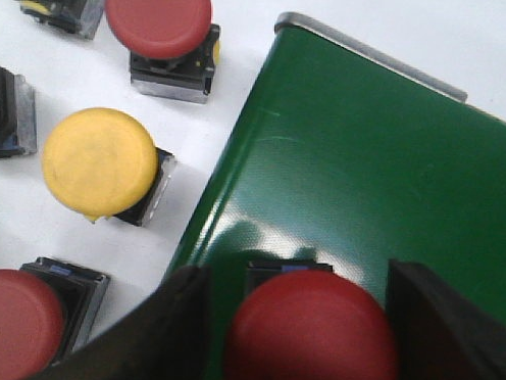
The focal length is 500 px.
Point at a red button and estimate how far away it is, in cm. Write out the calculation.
Location: (157, 4)
Endpoints: (105, 9), (210, 9)
Span in pixels = 210 − 105 = 105 px
Actual span ≈ 3.7 cm
Distance from the camera = focal length × actual span / span in pixels = 500 × 3.7 / 105 = 17.6 cm
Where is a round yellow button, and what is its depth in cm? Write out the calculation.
Location: (100, 162)
Endpoints: (60, 123), (138, 201)
Span in pixels = √((138 − 60)² + (201 − 123)²) = 110 px
Actual span ≈ 3.8 cm
Distance from the camera = focal length × actual span / span in pixels = 500 × 3.8 / 110 = 17.3 cm
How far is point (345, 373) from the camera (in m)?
0.103
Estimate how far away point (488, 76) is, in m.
0.282
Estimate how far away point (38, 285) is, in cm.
16.9
